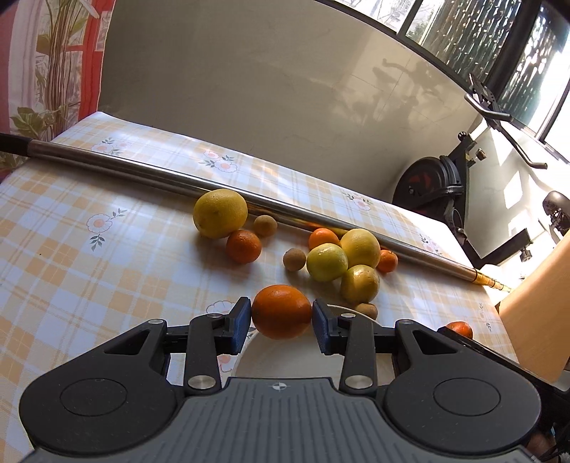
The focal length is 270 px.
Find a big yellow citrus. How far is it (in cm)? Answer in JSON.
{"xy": [220, 212], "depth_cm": 27.0}
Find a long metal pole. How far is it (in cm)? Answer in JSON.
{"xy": [142, 168], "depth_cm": 30.4}
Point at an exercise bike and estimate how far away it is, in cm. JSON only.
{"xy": [434, 185], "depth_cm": 116.1}
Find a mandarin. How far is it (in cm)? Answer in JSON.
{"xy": [243, 245], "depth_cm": 27.6}
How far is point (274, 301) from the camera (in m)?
0.14
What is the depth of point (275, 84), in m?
1.20
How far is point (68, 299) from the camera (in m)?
0.18
